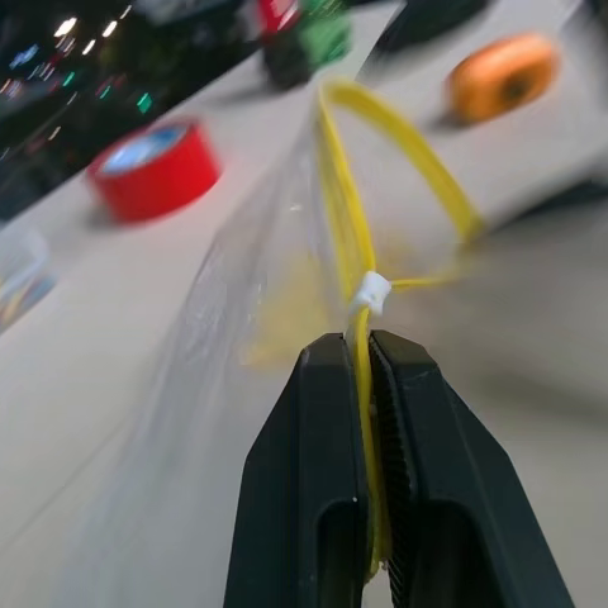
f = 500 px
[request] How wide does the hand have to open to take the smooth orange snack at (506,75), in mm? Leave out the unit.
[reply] 43
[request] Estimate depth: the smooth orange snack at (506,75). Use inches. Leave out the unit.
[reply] 13
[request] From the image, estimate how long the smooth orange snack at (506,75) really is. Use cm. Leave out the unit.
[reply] 7
